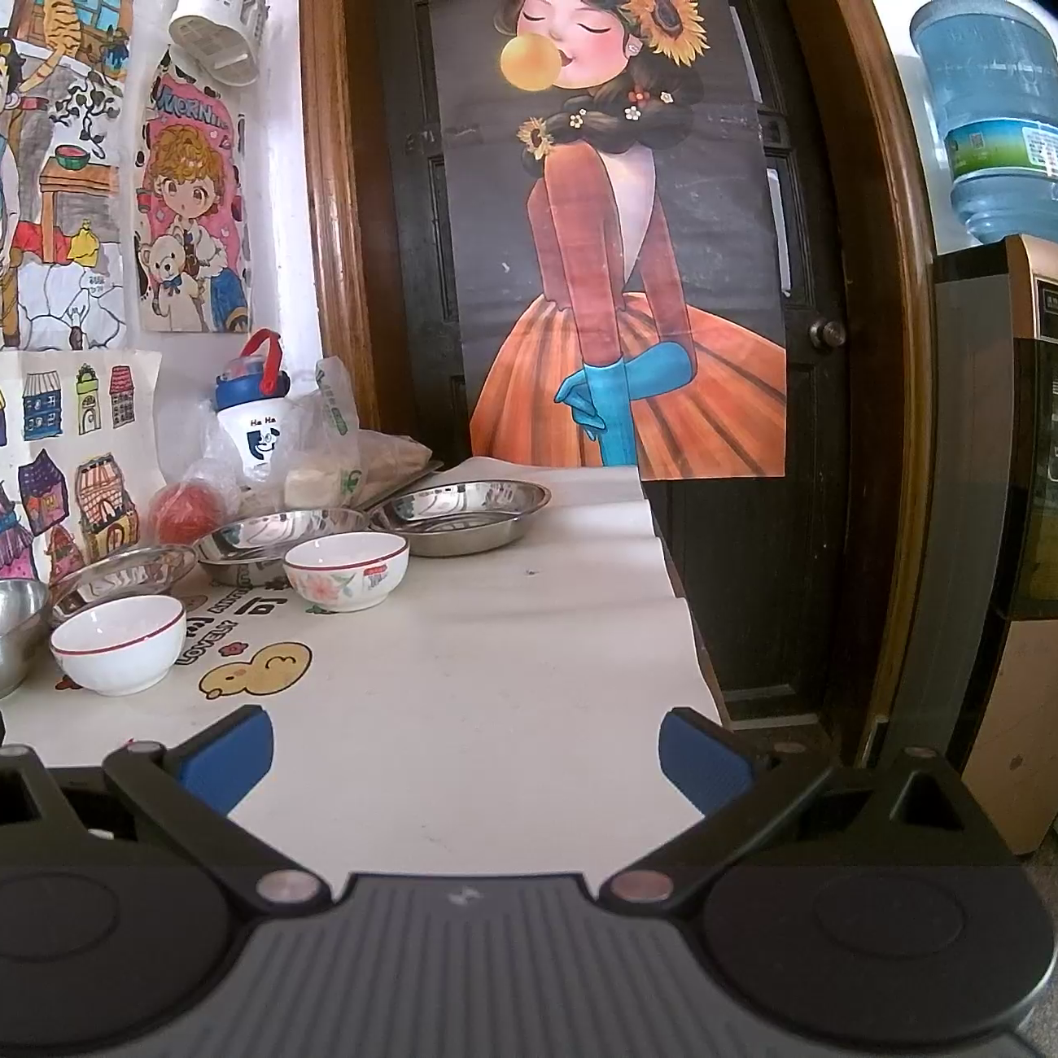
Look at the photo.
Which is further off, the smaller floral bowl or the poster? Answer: poster
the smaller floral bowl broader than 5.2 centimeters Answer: Yes
